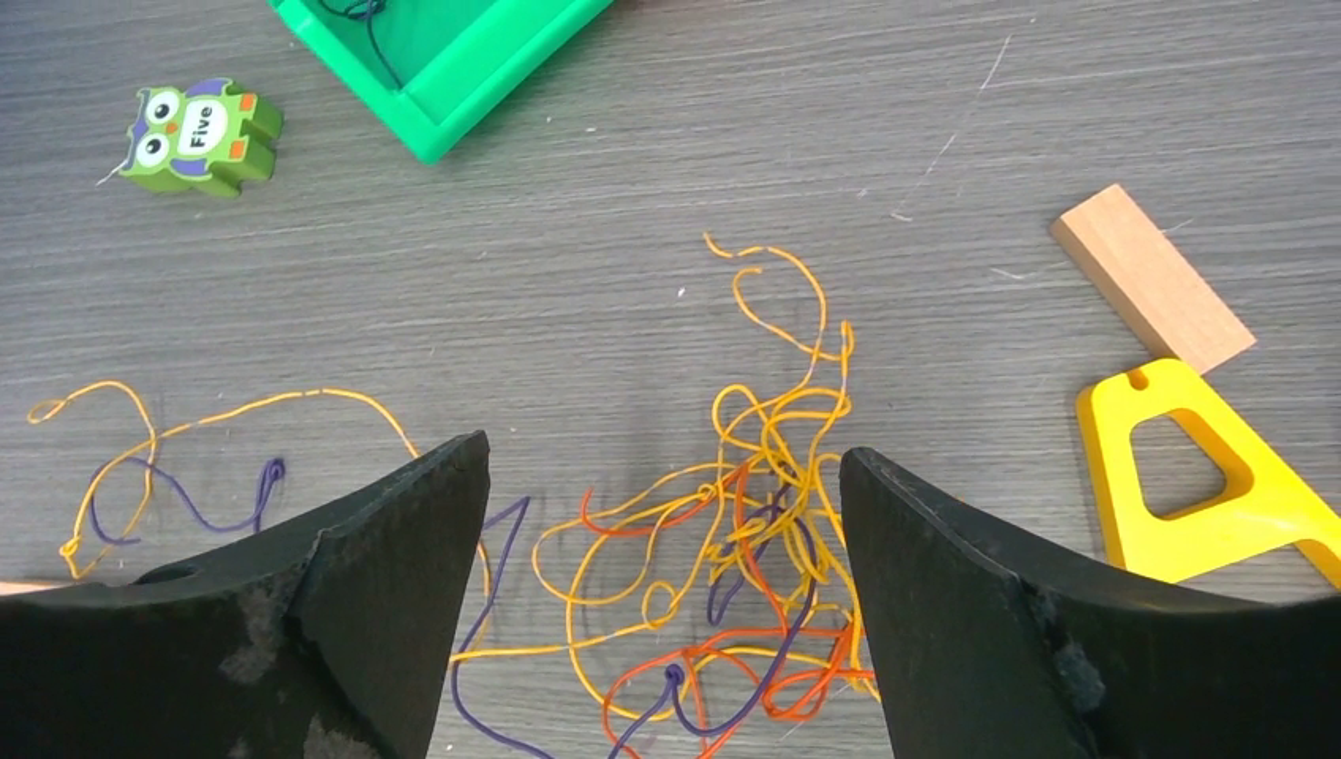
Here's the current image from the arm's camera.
Distance of the yellow plastic triangle at x=1110, y=476 relative to the grey wood-pattern table at x=633, y=190? Tell me briefly.
~0.217 metres
What is the distance between the camera and the green owl tile at x=196, y=133? Tell me briefly.
Estimated at 0.327 metres.
What's the physical length of the small wooden block at x=1152, y=277? Tell me briefly.
Estimated 0.075 metres.
What's nearer the camera in this picture, the grey wood-pattern table at x=633, y=190 or the small wooden block at x=1152, y=277? Tell me briefly.
The small wooden block is in front.
